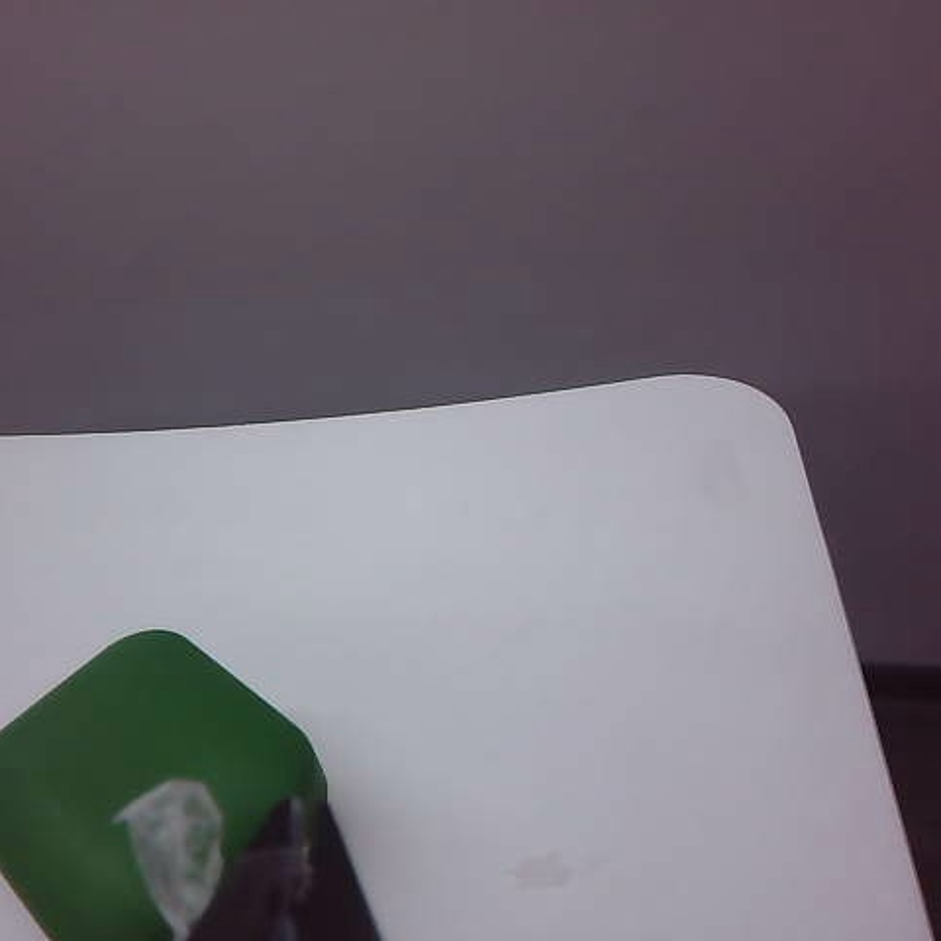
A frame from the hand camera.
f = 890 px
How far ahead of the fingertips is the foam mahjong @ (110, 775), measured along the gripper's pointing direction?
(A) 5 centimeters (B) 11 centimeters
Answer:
(B)
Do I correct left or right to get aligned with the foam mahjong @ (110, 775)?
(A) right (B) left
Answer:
(B)
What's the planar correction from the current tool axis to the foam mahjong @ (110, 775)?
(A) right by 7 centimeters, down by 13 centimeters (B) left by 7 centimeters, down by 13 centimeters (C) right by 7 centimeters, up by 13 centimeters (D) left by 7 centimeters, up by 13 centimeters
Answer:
(B)
